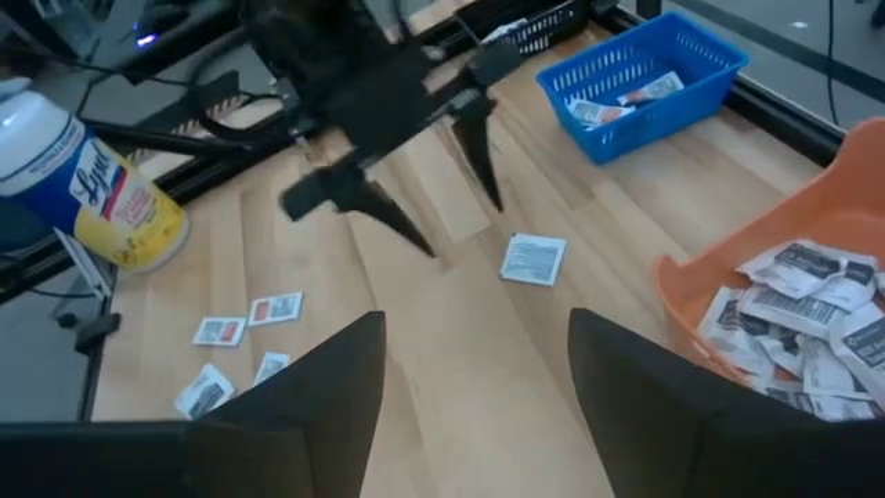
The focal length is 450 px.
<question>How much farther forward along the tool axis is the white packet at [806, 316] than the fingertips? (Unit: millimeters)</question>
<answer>152</answer>
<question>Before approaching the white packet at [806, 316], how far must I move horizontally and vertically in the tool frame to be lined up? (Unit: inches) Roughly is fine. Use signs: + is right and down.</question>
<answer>[9, 3]</answer>
